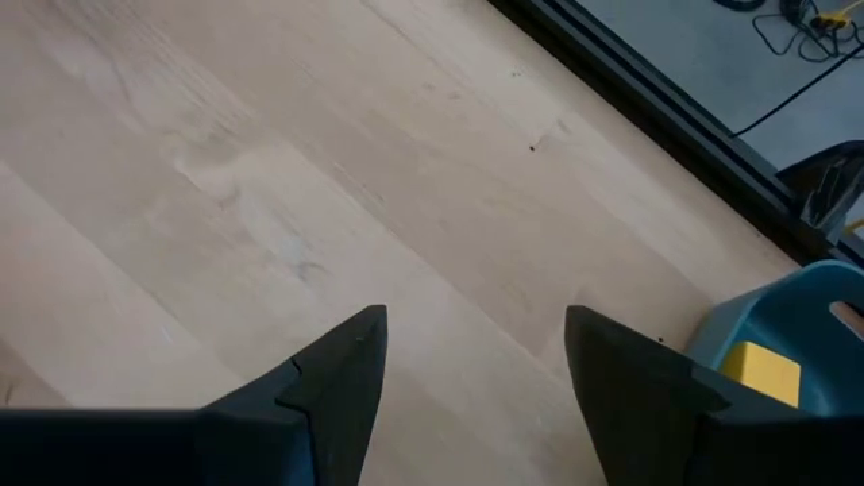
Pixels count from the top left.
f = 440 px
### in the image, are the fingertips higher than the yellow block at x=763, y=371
yep

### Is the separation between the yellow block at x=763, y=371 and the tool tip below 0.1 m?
nope

